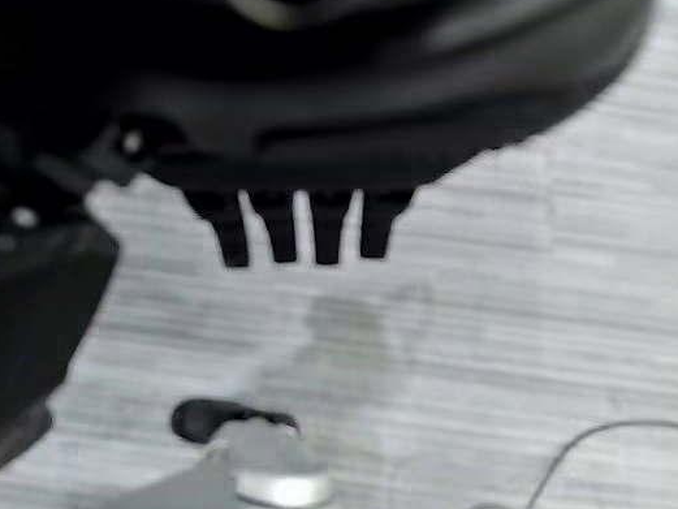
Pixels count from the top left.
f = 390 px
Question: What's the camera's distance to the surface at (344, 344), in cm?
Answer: 60.8cm

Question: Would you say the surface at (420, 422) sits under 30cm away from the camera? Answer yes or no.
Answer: no

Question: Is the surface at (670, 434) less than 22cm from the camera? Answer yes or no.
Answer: no

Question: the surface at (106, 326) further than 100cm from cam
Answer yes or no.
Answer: no

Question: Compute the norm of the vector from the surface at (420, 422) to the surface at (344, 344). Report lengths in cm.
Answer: 15.7cm

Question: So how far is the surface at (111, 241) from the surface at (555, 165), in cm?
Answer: 71.0cm

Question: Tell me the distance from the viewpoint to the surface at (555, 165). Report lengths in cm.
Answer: 65.6cm

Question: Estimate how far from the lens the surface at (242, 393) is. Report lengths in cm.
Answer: 59.6cm

